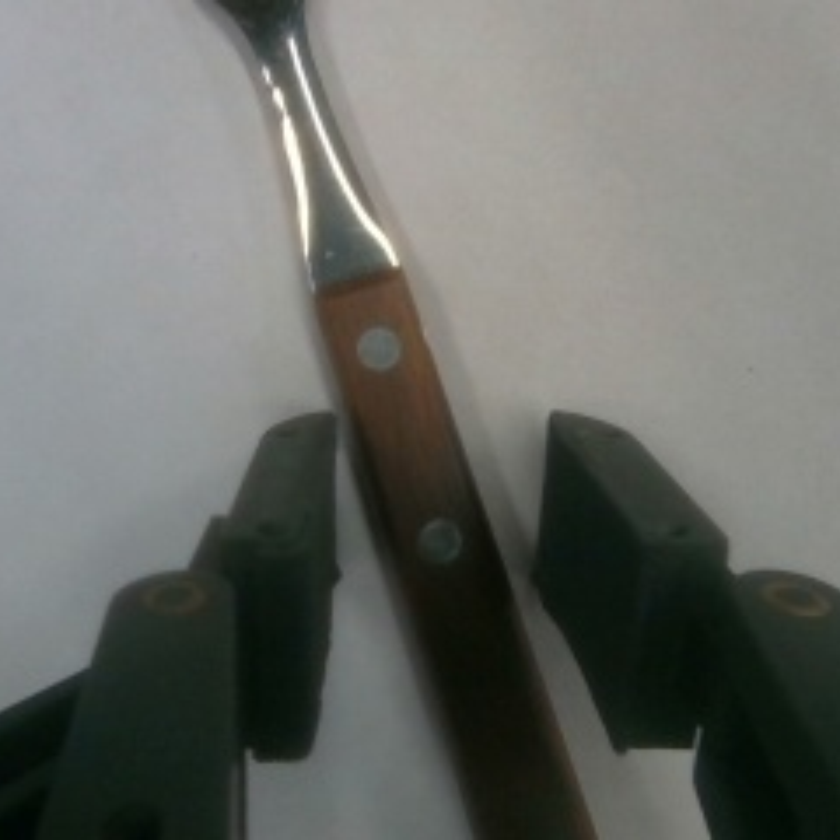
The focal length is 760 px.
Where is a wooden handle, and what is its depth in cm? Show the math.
Location: (519, 792)
Edge pixels: (398, 582), (494, 550)
Apparent size = sqrt((494 - 398)^2 + (582 - 550)^2) = 101 px
Actual size ≈ 1.3 cm
Distance from the camera = focal length * actual size / apparent size = 760 * 1.3 / 101 = 9.8 cm
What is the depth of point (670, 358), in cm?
11.2
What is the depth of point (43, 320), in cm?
11.4
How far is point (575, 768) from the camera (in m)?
0.113
